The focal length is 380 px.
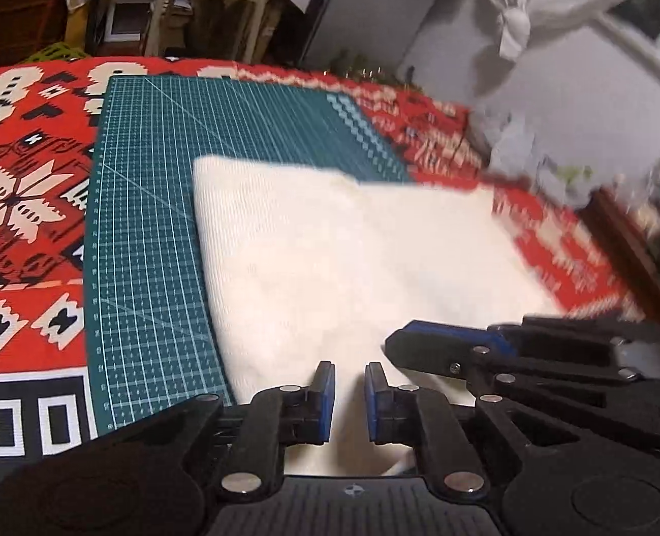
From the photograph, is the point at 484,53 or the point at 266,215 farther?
the point at 484,53

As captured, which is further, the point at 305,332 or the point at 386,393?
the point at 305,332

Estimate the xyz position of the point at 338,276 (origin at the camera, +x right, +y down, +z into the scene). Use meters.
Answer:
(0.005, 0.005, 0.224)

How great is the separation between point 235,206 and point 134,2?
69.37 inches

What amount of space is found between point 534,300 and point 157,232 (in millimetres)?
312

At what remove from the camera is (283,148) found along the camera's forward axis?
0.333 m

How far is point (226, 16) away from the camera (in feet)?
4.193

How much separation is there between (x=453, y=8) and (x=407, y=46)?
0.318 metres

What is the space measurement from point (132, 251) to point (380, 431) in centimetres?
18.4

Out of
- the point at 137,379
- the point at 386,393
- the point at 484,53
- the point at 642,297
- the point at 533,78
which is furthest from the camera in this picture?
the point at 484,53

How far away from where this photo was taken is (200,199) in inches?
8.69

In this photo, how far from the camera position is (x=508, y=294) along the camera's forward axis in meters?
0.296

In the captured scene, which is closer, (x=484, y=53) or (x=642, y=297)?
(x=642, y=297)

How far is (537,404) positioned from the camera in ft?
0.346

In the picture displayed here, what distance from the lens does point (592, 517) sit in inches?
1.54

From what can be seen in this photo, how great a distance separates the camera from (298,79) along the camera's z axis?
0.449 m

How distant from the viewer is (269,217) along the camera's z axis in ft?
0.737

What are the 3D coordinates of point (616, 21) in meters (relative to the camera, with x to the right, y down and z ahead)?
(1.004, -0.915, 0.840)

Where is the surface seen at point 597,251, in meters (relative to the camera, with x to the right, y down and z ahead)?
(0.409, -0.030, 0.476)

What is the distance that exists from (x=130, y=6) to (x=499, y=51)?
1620mm

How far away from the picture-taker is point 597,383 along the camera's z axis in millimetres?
106

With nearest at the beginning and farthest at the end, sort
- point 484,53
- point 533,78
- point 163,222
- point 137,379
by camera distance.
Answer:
point 137,379 < point 163,222 < point 533,78 < point 484,53

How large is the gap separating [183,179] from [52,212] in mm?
102
